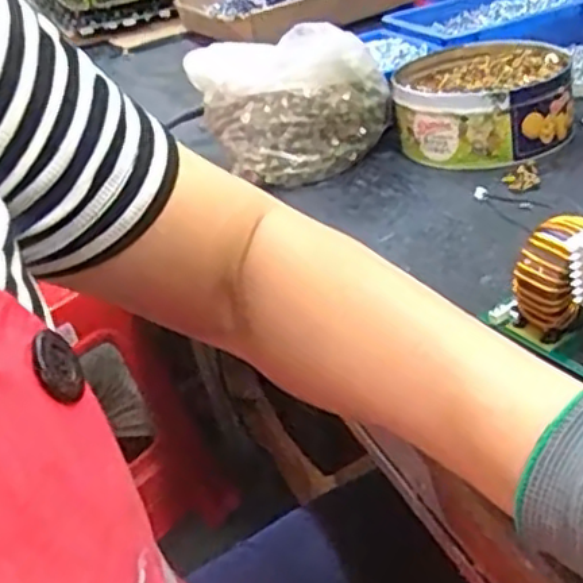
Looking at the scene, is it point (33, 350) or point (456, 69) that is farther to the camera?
point (456, 69)

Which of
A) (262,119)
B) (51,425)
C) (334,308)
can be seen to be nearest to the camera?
(51,425)

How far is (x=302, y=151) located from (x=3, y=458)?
1.556 ft

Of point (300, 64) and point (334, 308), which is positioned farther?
point (300, 64)

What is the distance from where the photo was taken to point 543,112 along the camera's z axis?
61.2cm

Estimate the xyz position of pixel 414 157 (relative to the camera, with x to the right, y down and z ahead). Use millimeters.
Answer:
(105, -113, 669)

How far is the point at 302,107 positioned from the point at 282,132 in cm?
2.7

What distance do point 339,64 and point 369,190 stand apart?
111 mm

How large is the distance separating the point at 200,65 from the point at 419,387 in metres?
0.477

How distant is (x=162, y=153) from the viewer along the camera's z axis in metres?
0.345

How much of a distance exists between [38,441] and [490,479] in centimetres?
14.4

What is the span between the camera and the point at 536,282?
15.77 inches

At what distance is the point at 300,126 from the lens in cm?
66.1

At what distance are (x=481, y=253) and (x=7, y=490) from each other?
354 mm

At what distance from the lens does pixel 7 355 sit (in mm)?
251

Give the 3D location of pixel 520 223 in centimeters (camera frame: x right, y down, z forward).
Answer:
(15.8, -4.7, 53.9)

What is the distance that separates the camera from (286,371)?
1.184 feet

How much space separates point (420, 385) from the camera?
302mm

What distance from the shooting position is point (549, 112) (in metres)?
0.614

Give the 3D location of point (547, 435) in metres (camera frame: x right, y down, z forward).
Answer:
(0.083, 0.047, 0.254)

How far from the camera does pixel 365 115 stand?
66.4 cm

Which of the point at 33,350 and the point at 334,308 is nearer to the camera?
the point at 33,350

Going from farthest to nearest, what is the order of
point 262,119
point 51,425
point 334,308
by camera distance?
1. point 262,119
2. point 334,308
3. point 51,425
